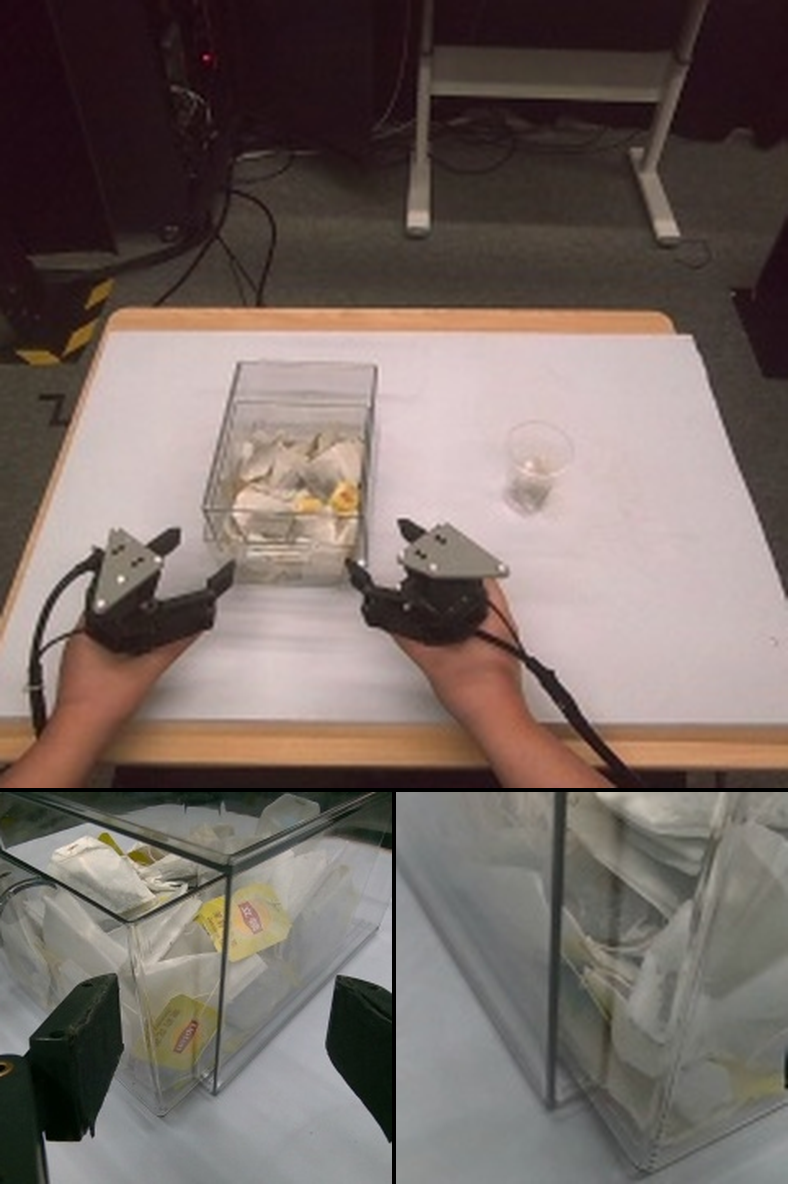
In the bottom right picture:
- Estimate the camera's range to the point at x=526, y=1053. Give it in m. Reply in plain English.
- That's 0.167 meters.
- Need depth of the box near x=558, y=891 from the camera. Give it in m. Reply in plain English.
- Estimated at 0.104 meters.
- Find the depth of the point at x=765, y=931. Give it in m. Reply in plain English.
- Roughly 0.095 meters from the viewpoint.
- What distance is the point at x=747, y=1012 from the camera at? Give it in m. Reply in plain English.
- Estimated at 0.109 meters.
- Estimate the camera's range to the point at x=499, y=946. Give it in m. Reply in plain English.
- 0.151 meters, roughly.
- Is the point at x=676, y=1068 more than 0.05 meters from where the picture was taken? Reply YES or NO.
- YES.
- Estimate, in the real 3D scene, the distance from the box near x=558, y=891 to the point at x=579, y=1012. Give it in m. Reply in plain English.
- ~0.034 meters
